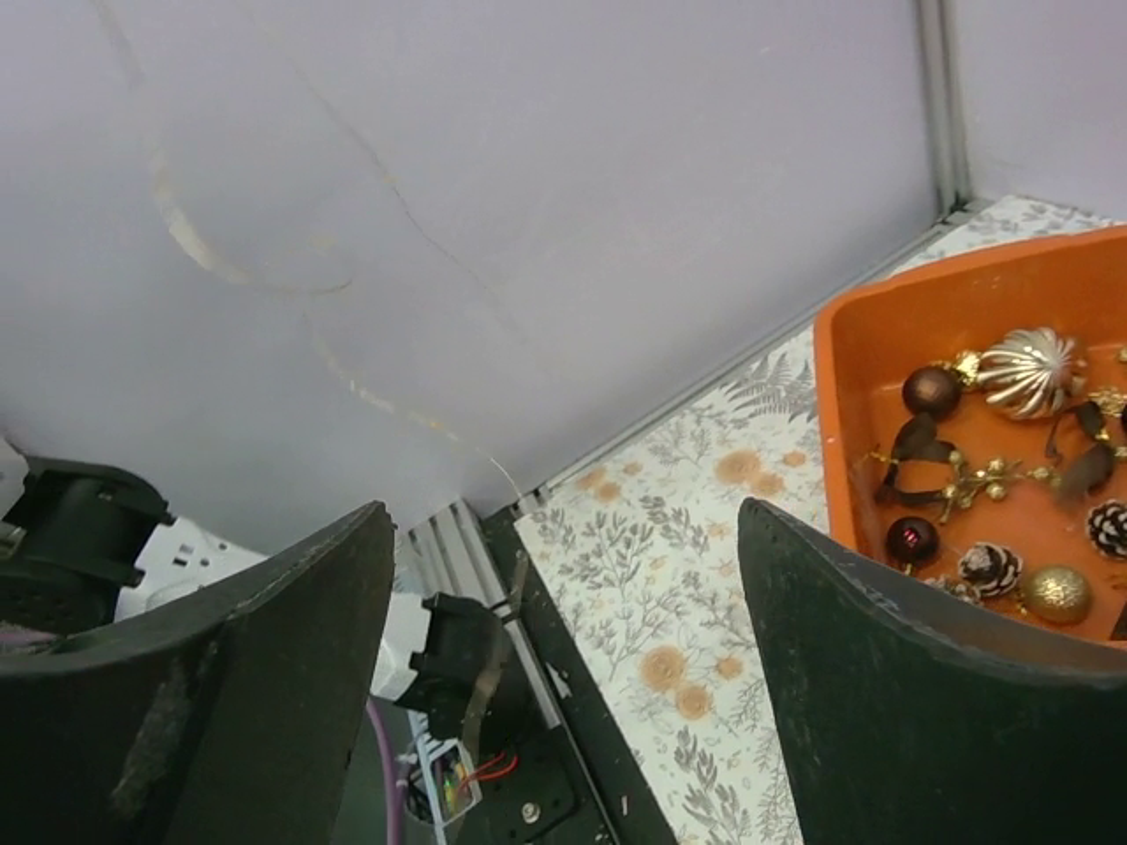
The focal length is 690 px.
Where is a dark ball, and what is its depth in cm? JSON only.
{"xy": [934, 391], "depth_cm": 59.8}
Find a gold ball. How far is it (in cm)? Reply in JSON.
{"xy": [1053, 590], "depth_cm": 44.9}
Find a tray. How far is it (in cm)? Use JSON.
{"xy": [941, 308], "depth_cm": 61.8}
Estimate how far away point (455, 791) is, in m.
0.575
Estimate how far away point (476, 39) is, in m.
0.604
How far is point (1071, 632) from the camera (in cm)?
45.5
